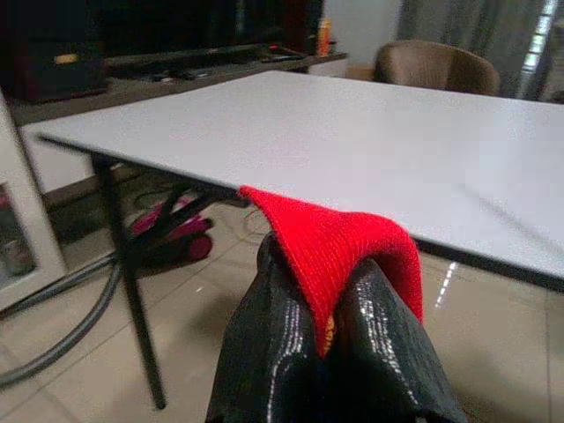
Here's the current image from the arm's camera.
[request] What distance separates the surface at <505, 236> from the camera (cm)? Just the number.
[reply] 31.6
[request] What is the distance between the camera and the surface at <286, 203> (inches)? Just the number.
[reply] 3.1
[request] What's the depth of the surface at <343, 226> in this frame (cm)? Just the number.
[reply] 7.5
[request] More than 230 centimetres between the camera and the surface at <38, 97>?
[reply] No.
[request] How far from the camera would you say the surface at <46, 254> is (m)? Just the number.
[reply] 1.040
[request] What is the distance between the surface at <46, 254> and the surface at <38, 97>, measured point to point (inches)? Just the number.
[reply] 17.4
